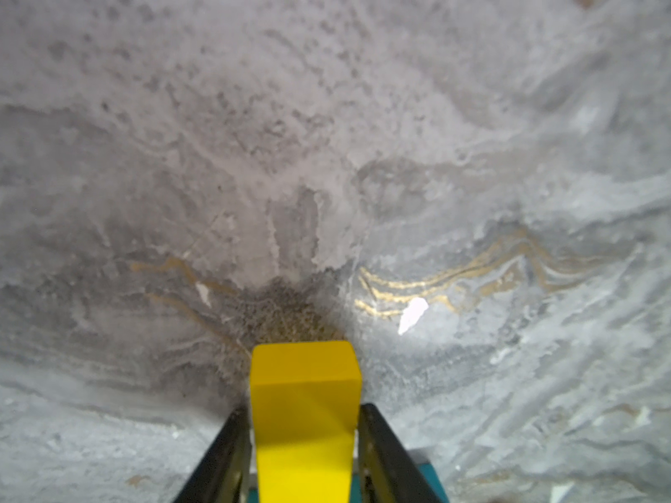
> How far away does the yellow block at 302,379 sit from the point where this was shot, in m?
0.071 meters.
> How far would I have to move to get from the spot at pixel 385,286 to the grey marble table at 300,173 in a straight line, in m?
0.039 meters.
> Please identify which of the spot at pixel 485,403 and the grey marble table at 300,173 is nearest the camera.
The grey marble table at 300,173.
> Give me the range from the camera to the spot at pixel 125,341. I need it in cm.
7.4 centimeters.
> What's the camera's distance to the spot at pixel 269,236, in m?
0.071 meters.
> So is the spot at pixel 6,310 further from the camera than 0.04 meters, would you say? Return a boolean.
True
